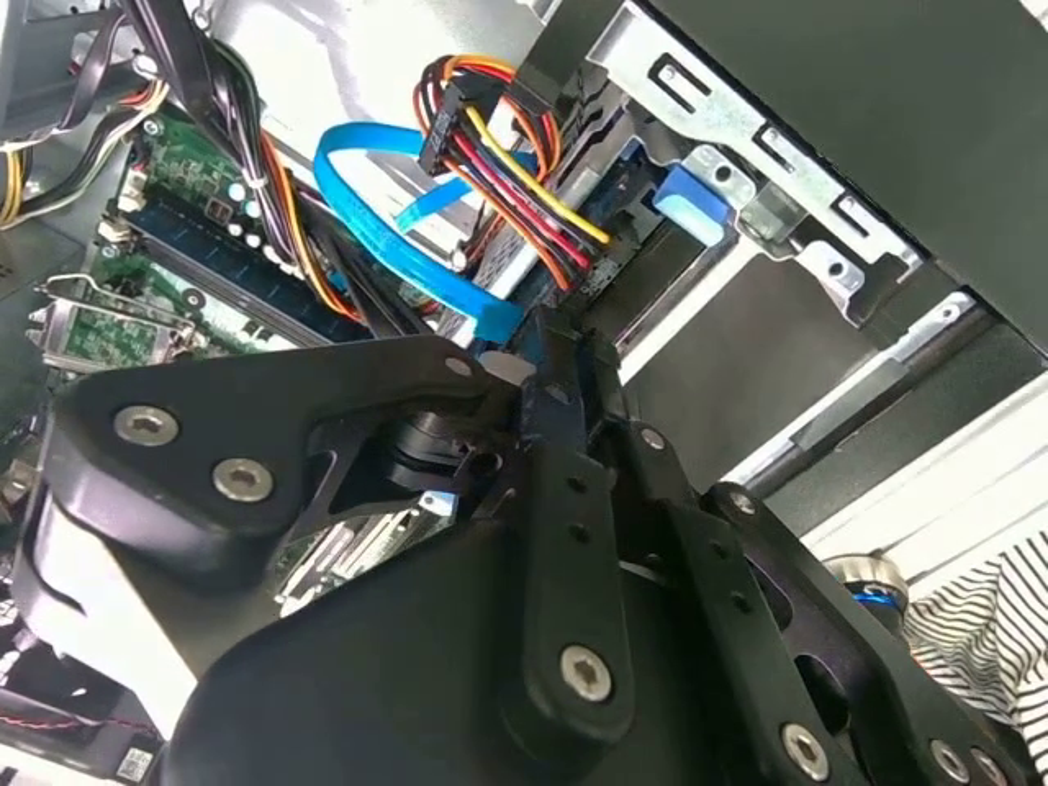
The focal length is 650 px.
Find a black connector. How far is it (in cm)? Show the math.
Location: (470, 89)
Edge pixels: (421, 167), (486, 77)
Apparent span = √((486 − 421)² + (167 − 77)²) = 111 px
Real span ≈ 2.5 cm
Distance = focal length × real span ÷ apparent span = 650 × 2.5 ÷ 111 = 14.6 cm
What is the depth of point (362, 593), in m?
0.069
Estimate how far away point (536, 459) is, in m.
0.092
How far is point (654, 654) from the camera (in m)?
0.078
